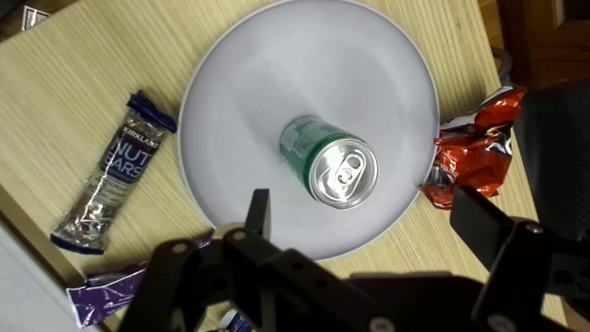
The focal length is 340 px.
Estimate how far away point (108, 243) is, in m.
0.321
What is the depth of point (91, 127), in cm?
28.9
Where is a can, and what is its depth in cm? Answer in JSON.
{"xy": [330, 158], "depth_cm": 24.0}
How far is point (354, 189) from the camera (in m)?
0.254
